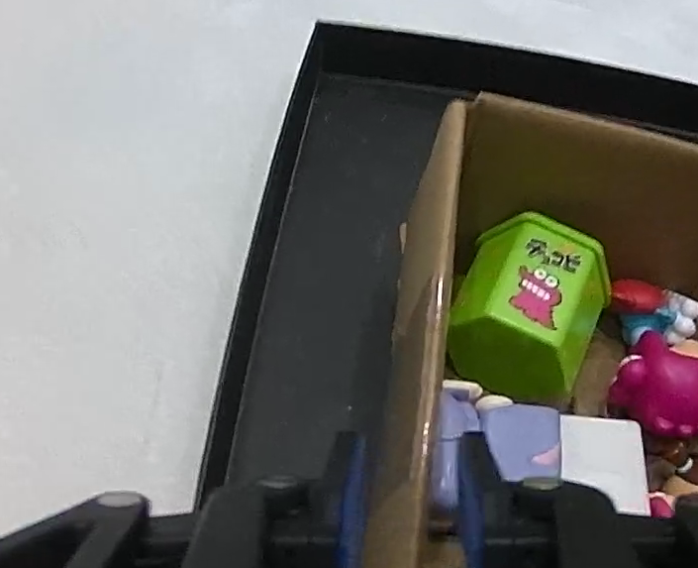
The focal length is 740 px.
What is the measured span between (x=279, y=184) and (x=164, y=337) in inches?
3.22

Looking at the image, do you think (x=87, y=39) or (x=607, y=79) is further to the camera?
(x=87, y=39)

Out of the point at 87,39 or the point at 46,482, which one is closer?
the point at 46,482

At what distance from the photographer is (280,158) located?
0.313 metres

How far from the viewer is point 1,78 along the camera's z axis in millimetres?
379

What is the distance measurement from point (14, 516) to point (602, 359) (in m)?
0.238

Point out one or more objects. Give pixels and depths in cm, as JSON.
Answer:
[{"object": "white USB charger", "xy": [606, 462], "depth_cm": 23.8}, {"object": "black tray", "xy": [304, 229], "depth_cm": 32.2}, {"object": "purple toy", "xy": [522, 442], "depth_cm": 22.3}, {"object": "magenta toy", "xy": [695, 397], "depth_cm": 24.2}, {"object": "green monster box", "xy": [522, 298], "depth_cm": 23.8}]

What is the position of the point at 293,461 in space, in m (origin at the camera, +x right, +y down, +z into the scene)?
(-0.021, 0.065, 0.265)

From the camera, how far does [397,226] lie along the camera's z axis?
32.6cm

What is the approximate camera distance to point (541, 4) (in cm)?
44.1

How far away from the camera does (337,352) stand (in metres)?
0.290

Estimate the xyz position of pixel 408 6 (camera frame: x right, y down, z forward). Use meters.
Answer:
(0.035, -0.171, 0.431)

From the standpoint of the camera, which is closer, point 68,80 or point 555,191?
point 555,191

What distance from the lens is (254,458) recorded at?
10.38 inches

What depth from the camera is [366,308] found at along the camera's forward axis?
302 mm

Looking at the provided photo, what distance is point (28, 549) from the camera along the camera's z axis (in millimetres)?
83

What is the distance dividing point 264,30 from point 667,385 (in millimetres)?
296

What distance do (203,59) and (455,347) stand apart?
9.22 inches
